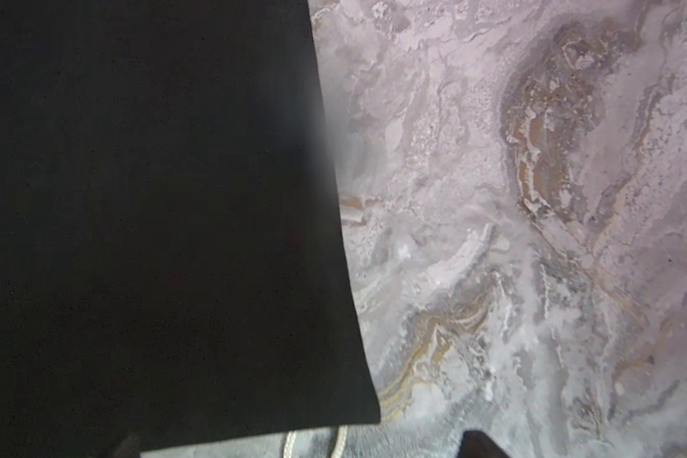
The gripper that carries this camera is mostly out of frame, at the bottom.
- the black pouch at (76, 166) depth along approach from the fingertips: 10 centimeters
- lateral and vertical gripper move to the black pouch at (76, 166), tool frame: 9 centimeters left / 3 centimeters up
